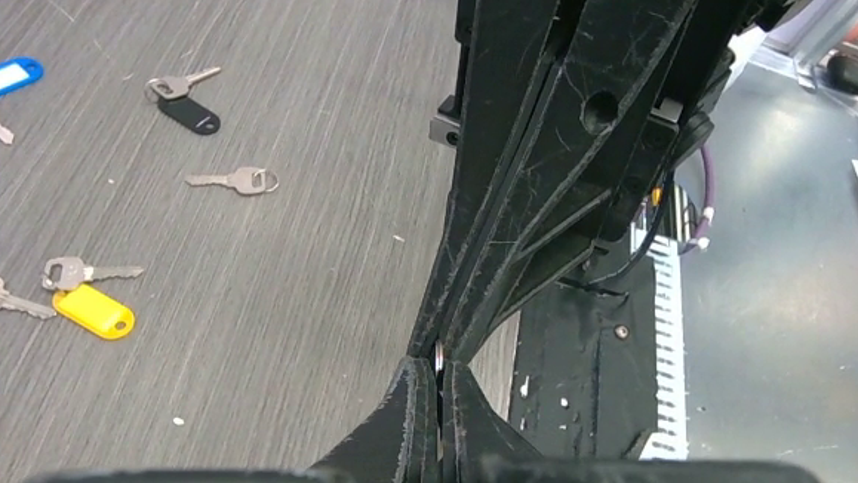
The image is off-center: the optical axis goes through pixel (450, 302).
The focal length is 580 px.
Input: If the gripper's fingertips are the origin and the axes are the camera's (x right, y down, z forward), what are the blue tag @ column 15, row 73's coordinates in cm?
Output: -29.5, -17.5, 24.6
